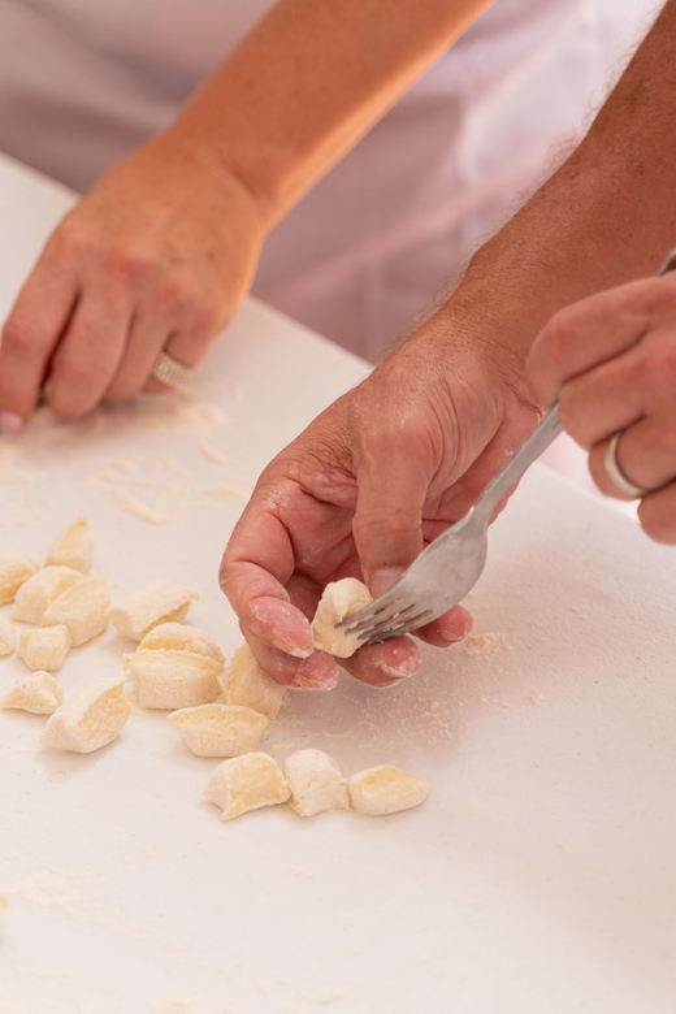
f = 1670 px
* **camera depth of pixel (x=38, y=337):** 71 centimetres
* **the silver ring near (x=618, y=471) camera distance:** 49 centimetres
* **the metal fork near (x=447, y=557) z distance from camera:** 54 centimetres
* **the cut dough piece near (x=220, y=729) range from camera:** 54 centimetres
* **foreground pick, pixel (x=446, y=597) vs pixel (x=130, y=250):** Pixel (x=446, y=597)
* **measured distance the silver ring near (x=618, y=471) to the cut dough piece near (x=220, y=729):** 15 centimetres
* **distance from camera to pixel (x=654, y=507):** 49 centimetres
